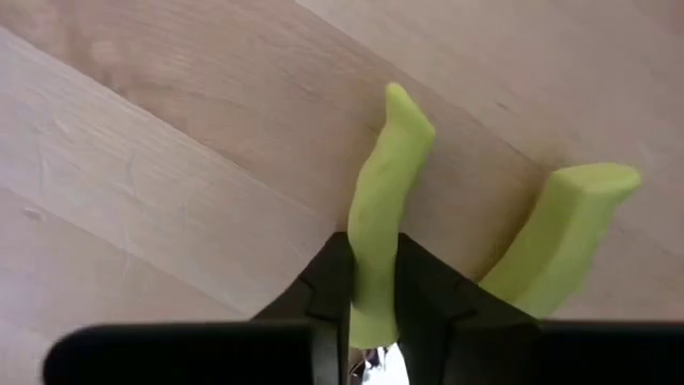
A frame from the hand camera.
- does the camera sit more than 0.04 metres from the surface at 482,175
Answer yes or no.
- yes
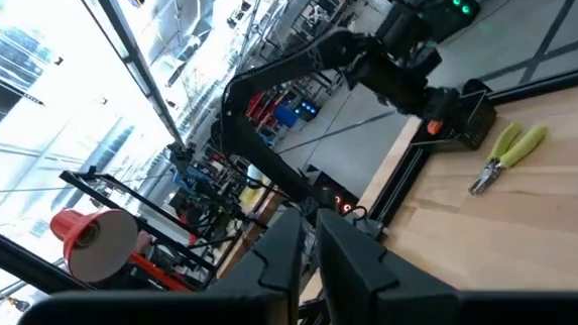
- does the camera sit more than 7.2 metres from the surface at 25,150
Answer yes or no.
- no
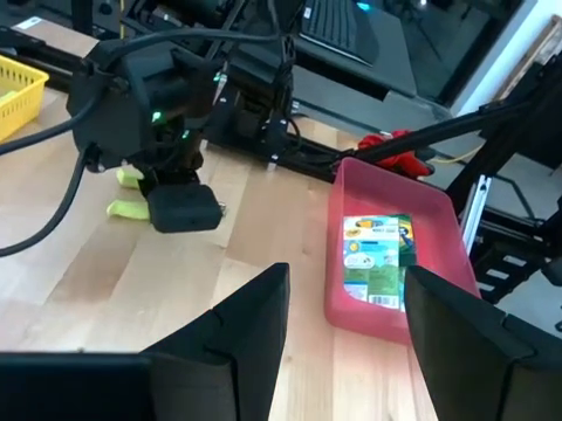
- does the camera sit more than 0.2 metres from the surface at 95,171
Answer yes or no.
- yes
